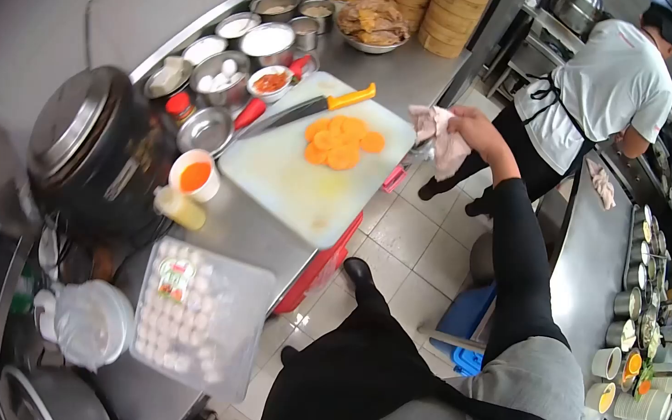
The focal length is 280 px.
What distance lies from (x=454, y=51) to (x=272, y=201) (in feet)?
2.574

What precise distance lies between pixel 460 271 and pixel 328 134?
1.192m

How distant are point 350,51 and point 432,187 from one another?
2.881 feet

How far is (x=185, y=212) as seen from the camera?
52.6cm

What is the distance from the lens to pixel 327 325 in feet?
4.486

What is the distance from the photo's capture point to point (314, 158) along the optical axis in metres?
0.638

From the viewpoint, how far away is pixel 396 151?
26.09 inches

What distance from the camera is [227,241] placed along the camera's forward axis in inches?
23.97

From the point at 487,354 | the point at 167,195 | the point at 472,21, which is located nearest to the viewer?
the point at 487,354

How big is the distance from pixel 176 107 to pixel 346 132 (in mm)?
453

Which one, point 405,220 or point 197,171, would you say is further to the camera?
point 405,220

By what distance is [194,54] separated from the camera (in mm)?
657

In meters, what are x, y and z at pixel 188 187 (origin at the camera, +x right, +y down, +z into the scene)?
(-0.339, -0.053, 0.587)

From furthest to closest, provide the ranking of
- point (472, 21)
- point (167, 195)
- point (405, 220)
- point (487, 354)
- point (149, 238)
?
point (405, 220) → point (472, 21) → point (149, 238) → point (167, 195) → point (487, 354)

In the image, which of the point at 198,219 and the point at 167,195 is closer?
the point at 167,195

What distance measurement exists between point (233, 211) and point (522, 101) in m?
0.951

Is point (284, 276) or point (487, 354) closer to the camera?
point (487, 354)

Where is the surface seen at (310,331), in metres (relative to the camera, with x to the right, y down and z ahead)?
(-0.134, 0.626, 1.362)

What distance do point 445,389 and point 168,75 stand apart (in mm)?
861

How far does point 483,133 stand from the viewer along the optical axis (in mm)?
393

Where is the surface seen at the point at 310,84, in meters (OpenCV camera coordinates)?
(-0.068, -0.339, 0.708)

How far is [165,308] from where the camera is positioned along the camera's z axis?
0.510 metres

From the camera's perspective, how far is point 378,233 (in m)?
1.505
